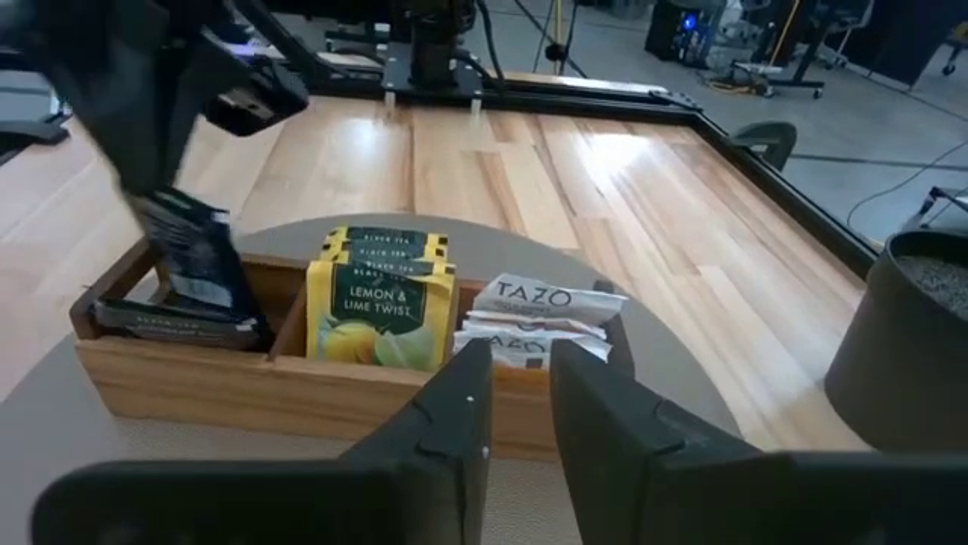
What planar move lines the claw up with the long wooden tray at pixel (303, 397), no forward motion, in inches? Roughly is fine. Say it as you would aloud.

left: four inches; down: three inches

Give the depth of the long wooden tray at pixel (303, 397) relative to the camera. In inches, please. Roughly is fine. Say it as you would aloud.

nine inches

